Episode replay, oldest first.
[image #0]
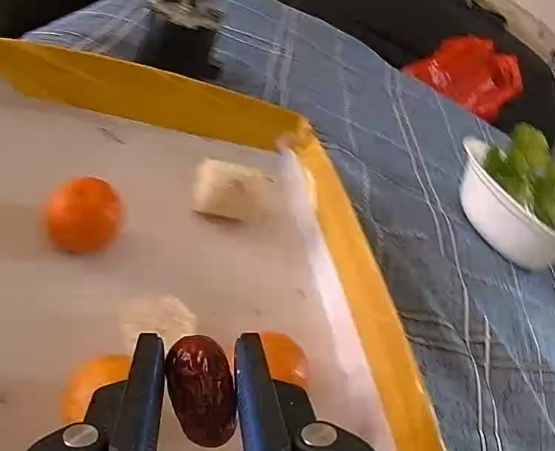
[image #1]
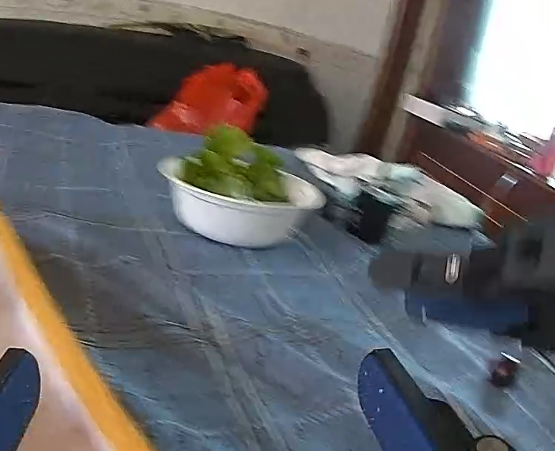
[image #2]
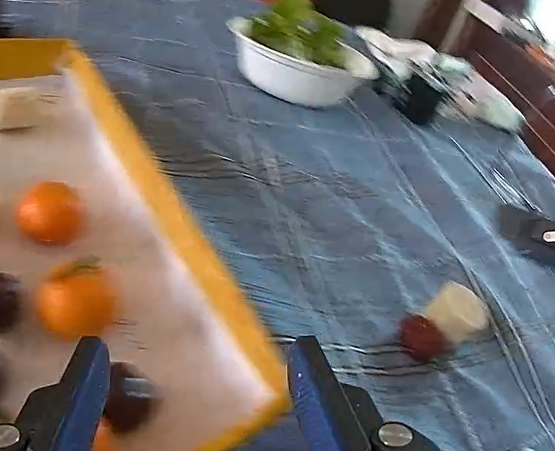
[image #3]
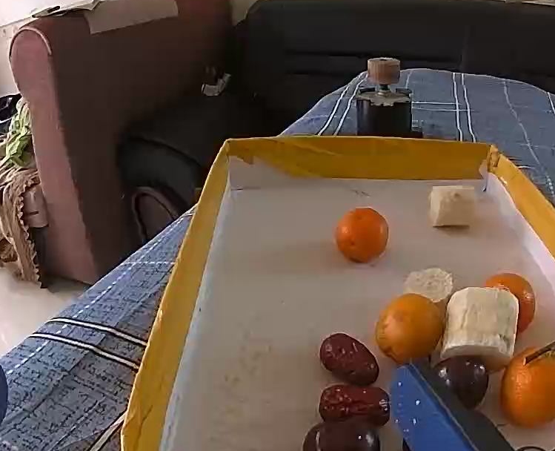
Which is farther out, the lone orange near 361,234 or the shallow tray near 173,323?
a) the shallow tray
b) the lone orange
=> b) the lone orange
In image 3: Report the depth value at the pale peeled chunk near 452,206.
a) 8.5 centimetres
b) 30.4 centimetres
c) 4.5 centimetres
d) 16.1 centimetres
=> b) 30.4 centimetres
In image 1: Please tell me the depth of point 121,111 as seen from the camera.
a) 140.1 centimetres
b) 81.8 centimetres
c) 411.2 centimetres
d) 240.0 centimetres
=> a) 140.1 centimetres
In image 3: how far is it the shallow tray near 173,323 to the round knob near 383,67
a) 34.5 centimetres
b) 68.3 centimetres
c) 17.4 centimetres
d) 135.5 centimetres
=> a) 34.5 centimetres
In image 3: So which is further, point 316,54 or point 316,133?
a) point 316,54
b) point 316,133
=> a) point 316,54
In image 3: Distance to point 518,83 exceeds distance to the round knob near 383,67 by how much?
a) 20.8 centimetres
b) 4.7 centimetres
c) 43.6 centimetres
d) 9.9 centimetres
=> a) 20.8 centimetres
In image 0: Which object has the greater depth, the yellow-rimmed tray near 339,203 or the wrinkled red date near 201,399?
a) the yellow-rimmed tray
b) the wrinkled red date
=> a) the yellow-rimmed tray
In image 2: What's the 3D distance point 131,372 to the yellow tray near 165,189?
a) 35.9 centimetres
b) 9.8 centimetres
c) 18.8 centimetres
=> b) 9.8 centimetres
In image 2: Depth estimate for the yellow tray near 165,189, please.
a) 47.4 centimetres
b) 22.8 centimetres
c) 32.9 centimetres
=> b) 22.8 centimetres
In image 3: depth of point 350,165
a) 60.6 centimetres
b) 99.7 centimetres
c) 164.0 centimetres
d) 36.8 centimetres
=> d) 36.8 centimetres
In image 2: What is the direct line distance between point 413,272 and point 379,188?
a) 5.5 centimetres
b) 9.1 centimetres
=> b) 9.1 centimetres
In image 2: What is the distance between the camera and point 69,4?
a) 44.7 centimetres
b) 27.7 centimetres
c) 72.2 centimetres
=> a) 44.7 centimetres
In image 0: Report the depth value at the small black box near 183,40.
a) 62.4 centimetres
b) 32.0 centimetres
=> b) 32.0 centimetres
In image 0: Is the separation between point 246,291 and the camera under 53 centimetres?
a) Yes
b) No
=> a) Yes
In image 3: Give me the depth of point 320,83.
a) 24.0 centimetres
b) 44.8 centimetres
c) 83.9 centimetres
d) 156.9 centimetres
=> d) 156.9 centimetres
